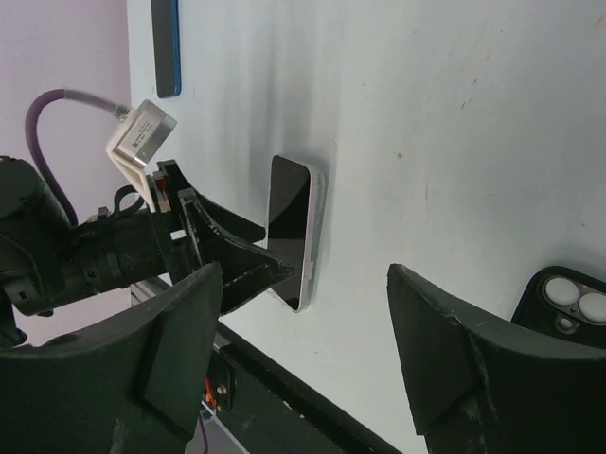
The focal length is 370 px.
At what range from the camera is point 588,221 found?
20.0 centimetres

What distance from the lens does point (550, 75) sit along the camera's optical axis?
20.5 cm

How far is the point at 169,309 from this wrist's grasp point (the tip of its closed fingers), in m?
0.06

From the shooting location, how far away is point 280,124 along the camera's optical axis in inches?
14.84

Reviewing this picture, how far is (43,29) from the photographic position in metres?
0.60

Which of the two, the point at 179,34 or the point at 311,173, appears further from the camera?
the point at 179,34

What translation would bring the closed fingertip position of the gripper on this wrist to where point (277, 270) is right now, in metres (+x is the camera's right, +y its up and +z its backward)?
(-0.023, -0.018, -0.161)

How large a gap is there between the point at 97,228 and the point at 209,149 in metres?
0.23

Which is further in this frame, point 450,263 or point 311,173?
point 311,173

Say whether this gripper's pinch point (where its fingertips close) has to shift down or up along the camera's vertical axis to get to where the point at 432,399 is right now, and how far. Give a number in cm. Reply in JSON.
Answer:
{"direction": "down", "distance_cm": 2.8}

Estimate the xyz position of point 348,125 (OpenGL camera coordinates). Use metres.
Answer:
(0.035, 0.088, -0.314)

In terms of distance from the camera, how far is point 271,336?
1.428 ft

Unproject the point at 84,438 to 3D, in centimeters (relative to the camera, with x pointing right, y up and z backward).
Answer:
(-3.8, -3.6, -6.3)

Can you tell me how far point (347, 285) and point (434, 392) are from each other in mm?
241

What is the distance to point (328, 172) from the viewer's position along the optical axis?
1.109 ft

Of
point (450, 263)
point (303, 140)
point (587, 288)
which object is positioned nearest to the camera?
point (587, 288)

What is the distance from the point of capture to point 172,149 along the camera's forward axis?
568 mm

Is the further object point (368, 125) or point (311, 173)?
point (311, 173)

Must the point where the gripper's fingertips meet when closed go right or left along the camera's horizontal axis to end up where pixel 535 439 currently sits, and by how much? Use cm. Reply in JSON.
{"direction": "right", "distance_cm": 3.8}

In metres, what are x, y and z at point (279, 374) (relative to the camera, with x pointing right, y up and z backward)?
(-0.032, -0.172, -0.437)

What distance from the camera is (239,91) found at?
42.3 centimetres

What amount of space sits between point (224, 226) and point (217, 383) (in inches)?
11.05

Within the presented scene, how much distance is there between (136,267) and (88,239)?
0.130ft

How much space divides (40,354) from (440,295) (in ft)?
0.31

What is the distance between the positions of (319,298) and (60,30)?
0.64 meters

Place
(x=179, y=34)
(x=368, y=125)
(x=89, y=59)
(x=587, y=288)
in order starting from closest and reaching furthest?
(x=587, y=288), (x=368, y=125), (x=179, y=34), (x=89, y=59)

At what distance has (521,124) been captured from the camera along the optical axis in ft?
0.71
